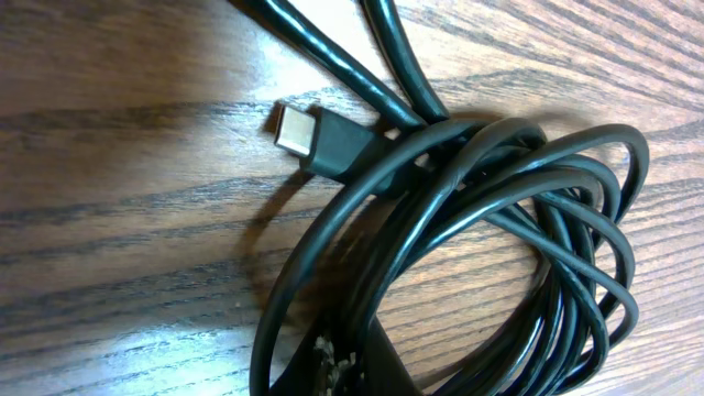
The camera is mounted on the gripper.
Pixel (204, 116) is 0.0 cm above the table.
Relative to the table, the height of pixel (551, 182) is 1.8 cm.
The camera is 6.7 cm above the table.
